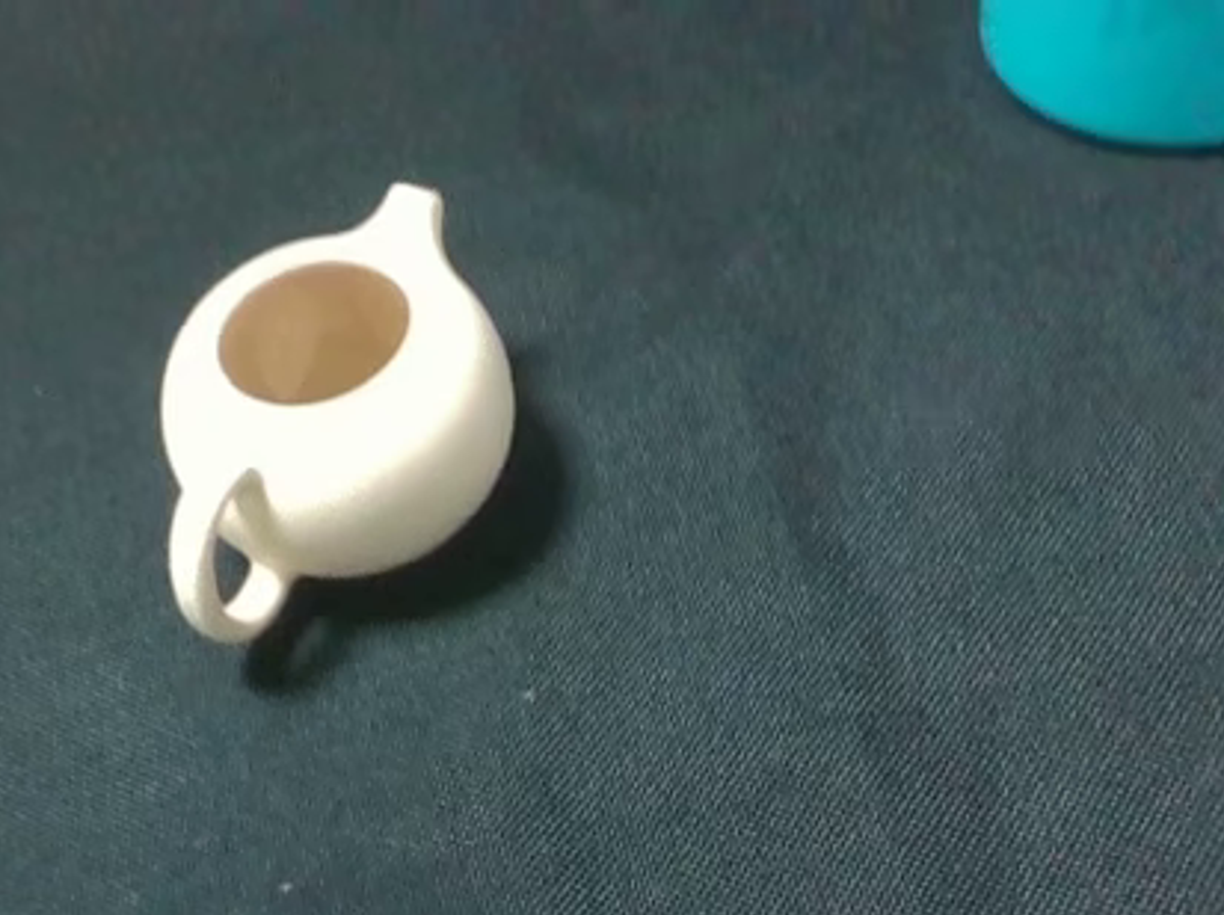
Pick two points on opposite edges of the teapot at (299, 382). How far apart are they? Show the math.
Actual size: about 8.6 cm
Edges: (241, 265), (393, 570)
Apparent size = sqrt((393 - 241)^2 + (570 - 265)^2) = 341 px
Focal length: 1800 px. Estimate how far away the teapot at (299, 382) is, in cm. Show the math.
Depth = focal length * actual size / apparent size = 1800 * 8.6 / 341 = 45.4 cm
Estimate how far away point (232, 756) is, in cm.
44.2
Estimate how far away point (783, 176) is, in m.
0.517
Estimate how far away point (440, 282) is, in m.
0.440
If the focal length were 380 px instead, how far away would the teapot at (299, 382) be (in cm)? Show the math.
Depth = focal length * actual size / apparent size = 380 * 8.6 / 341 = 9.6 cm
